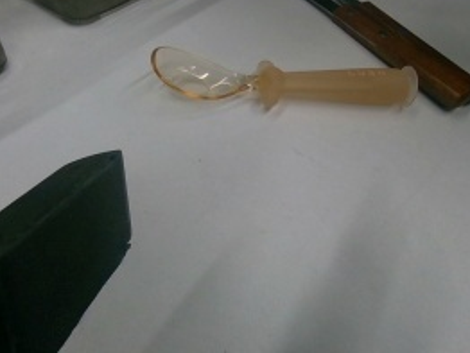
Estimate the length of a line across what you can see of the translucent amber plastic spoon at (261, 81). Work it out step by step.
Real span ≈ 12.9 cm
Edges: (155, 72), (414, 94)
Span in pixels = √((414 - 155)² + (94 - 72)²) = 260 px
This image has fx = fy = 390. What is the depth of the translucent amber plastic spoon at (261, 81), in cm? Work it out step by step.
Distance = focal length × real span / span in pixels = 390 × 12.9 / 260 = 19.4 cm
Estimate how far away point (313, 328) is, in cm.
12.2
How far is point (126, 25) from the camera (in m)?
0.21
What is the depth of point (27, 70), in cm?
17.3
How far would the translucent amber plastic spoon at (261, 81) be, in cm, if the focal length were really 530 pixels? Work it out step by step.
Distance = focal length × real span / span in pixels = 530 × 12.9 / 260 = 26.3 cm
